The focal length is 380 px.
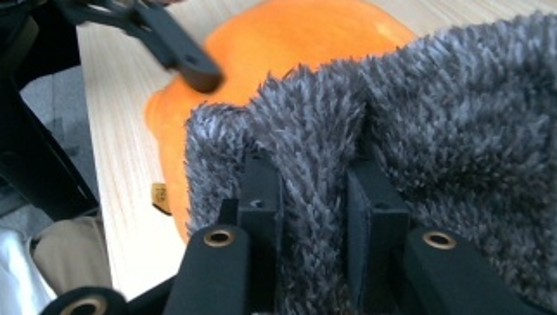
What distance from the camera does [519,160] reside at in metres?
0.088

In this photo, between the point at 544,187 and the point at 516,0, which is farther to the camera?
the point at 516,0

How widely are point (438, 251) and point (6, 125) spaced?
449mm

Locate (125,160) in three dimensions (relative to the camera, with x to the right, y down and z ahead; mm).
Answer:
(-107, 2, 260)

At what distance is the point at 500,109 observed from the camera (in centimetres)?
8.6

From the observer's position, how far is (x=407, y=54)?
8.9 cm

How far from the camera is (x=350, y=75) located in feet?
0.288

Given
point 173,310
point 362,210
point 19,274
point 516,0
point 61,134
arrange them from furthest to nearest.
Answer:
point 61,134
point 19,274
point 516,0
point 362,210
point 173,310

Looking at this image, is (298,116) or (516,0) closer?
(298,116)

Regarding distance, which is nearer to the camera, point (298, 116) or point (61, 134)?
point (298, 116)

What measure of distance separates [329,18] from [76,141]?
54.70 inches

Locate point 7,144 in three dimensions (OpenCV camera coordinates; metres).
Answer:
(-0.296, -0.014, 0.400)

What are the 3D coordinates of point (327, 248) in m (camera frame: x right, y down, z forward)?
(0.011, 0.020, 0.084)

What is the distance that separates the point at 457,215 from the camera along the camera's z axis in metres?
0.095

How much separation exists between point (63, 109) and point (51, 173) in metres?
1.166

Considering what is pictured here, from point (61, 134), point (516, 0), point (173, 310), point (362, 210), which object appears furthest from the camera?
point (61, 134)

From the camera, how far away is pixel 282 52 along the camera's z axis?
14.0 cm

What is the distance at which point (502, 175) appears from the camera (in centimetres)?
9.0

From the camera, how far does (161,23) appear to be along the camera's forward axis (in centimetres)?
14.6

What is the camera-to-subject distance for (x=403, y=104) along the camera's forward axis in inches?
3.51

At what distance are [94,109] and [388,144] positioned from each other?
0.275 metres

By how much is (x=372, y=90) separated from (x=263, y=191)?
3.6 cm
